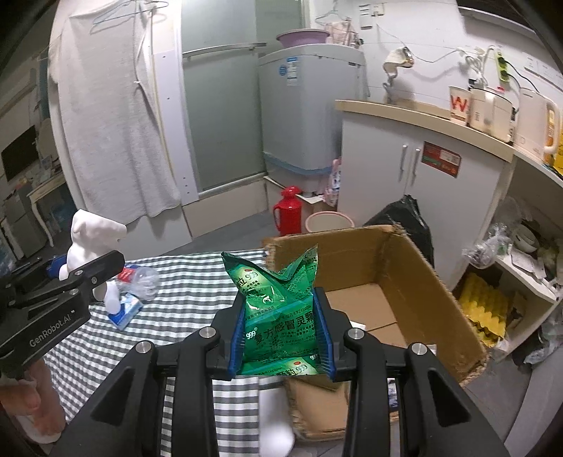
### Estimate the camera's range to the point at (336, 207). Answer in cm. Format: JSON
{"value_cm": 113}

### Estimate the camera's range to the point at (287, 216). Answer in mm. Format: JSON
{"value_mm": 1085}

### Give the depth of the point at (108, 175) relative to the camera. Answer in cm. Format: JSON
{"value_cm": 82}

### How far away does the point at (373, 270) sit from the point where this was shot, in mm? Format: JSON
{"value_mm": 399}

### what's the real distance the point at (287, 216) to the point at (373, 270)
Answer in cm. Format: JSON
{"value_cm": 72}

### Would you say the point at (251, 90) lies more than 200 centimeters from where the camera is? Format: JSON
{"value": false}

